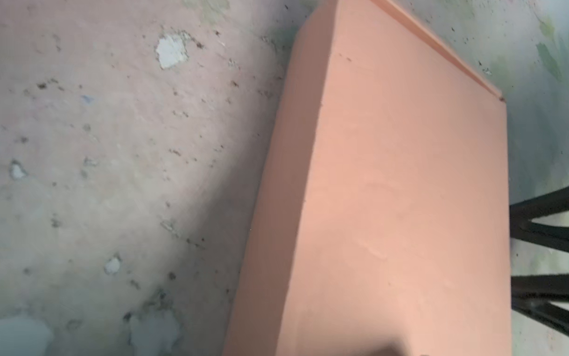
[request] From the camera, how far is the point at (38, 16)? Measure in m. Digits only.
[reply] 0.111
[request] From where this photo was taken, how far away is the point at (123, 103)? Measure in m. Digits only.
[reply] 0.116
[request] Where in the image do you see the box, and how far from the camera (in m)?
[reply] (389, 176), 0.106 m
